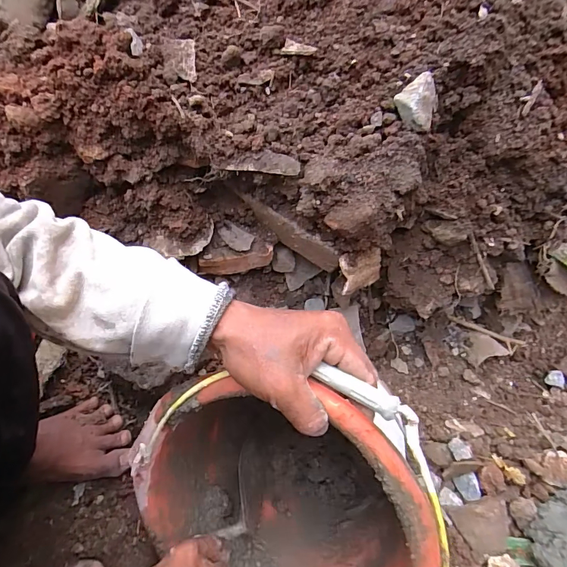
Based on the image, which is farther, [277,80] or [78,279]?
[277,80]

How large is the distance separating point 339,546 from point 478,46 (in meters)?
0.527

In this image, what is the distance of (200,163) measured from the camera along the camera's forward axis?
0.394 meters

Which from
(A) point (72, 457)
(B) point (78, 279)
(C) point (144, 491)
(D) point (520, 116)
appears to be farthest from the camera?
(A) point (72, 457)

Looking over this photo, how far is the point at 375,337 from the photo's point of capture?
0.593 m

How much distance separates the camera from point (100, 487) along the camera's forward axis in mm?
492

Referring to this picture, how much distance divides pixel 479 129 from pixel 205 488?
1.606 ft

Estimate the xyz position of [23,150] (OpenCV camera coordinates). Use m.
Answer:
(-0.256, -0.130, 0.365)

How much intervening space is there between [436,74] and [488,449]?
472 millimetres

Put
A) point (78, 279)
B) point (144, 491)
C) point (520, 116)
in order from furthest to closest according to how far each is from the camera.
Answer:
point (520, 116) > point (144, 491) > point (78, 279)

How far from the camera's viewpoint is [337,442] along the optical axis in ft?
1.626

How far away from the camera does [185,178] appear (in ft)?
1.339

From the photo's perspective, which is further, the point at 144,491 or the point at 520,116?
the point at 520,116

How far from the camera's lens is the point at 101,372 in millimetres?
535

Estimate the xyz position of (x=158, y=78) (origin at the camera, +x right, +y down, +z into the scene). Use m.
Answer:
(-0.119, -0.194, 0.363)

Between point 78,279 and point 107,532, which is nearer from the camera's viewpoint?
point 78,279

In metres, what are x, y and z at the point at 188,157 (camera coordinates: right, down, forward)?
(-0.097, -0.128, 0.391)

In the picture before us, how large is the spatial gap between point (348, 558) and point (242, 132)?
1.472ft

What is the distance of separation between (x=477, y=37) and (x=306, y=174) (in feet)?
0.662

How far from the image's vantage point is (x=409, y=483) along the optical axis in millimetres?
273

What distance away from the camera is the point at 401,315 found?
596mm

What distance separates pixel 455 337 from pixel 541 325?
0.145 meters

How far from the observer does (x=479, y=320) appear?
1.994ft
